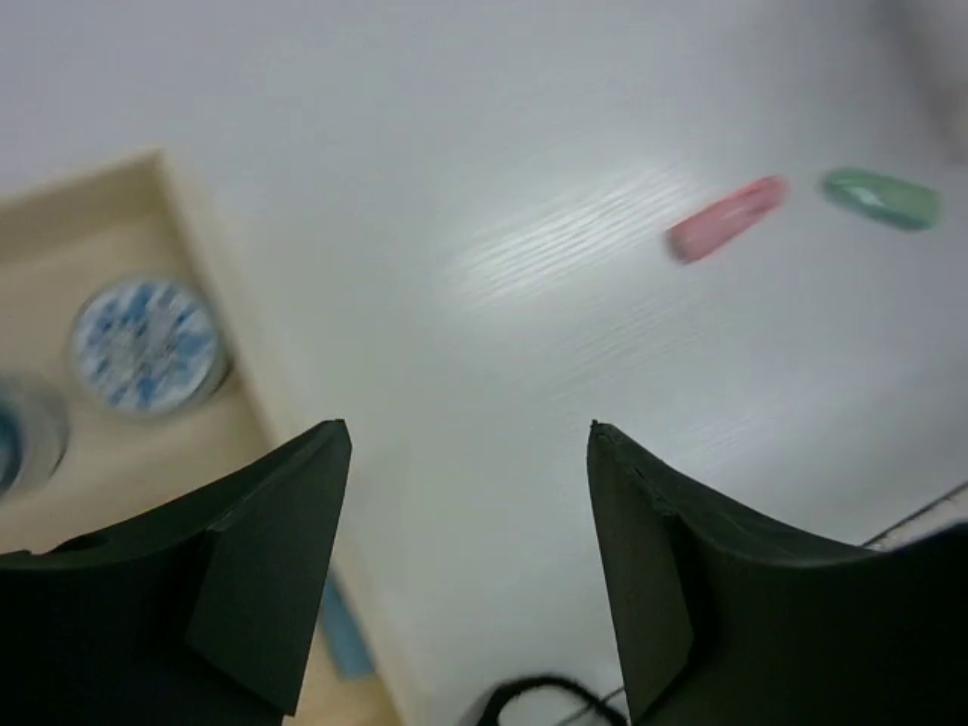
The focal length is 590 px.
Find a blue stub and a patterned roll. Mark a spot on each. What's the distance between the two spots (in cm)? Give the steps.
Blue stub: at (345, 636), depth: about 33.5 cm
Patterned roll: at (147, 344), depth: about 26.5 cm
Difference in the image plane: about 17.9 cm
Depth difference = 33.5 - 26.5 = 7.0 cm
Straight-line distance = sqrt(difference in the image plane^2 + depth difference^2) = sqrt(17.9^2 + 7.0^2) = 19.2 cm
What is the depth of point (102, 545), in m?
0.075
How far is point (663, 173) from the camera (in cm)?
38.7
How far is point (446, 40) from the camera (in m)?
0.360
